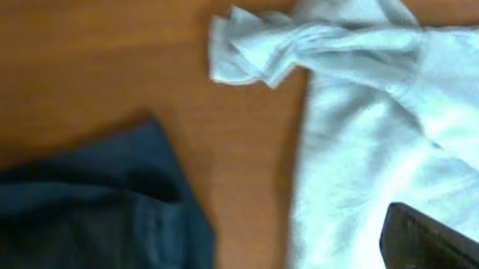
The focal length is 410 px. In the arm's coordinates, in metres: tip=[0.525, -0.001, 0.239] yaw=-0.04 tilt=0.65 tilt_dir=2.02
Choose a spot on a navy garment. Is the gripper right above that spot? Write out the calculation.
Navy garment: at (103, 238)
Going straight down, the gripper lands at: (288, 158)
Error right in the picture ~ -0.140 m
Error up in the picture ~ -0.066 m
Picture right, in the arm's axes = (cos(yaw), sin(yaw)) = (cos(-0.04), sin(-0.04)) = (0.999, -0.040)
Picture up, in the arm's axes = (-sin(yaw), cos(yaw)) = (0.040, 0.999)
Move = error right * picture right + error up * picture up = -0.140 * (0.999, -0.040) + (-0.066) * (0.040, 0.999) = (-0.143, -0.060) m
Goal = tip + move = (0.525, -0.001) + (-0.143, -0.060) = (0.382, -0.061) m
Distance to move = sqrt((-0.143)**2 + (-0.060)**2) = 0.155 m
Lined up (within 0.02 m)? 0.155 >= 0.02, so no
